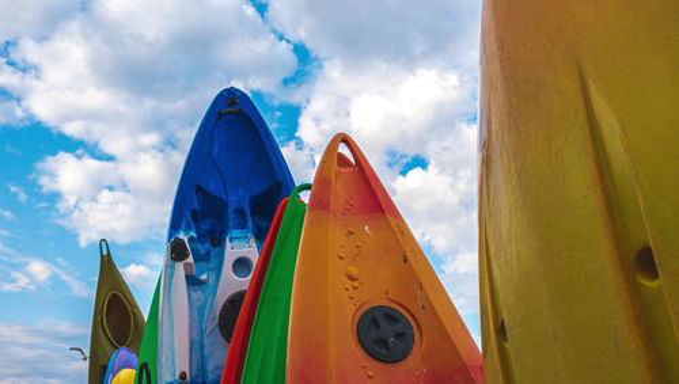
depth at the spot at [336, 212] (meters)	3.63
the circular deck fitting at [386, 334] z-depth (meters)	3.29
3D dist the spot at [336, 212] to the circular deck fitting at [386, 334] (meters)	0.53
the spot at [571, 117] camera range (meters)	2.22
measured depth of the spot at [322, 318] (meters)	3.26
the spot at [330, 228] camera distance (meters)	3.53
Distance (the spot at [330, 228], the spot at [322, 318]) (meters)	0.39
